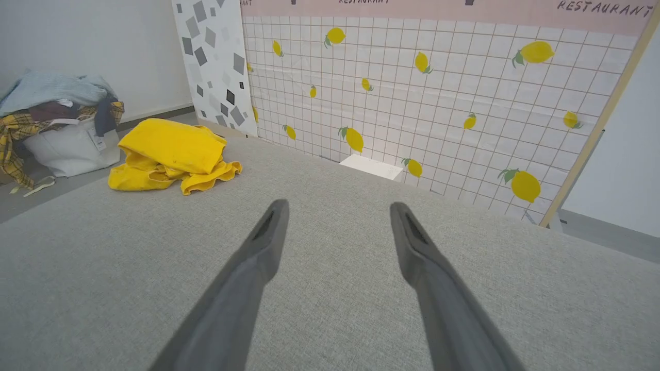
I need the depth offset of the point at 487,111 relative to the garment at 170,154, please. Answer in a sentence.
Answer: It's 13.0 in farther away.
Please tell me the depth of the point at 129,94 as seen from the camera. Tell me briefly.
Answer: 61.1 in, roughly.
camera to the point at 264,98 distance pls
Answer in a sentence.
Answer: The camera is 46.3 in from the point at 264,98.
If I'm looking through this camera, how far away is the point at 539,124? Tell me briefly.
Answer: 26.0 in from the camera.
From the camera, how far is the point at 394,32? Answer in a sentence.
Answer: I'd estimate 29.9 in.
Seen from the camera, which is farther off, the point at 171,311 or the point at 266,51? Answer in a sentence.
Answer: The point at 266,51 is farther.
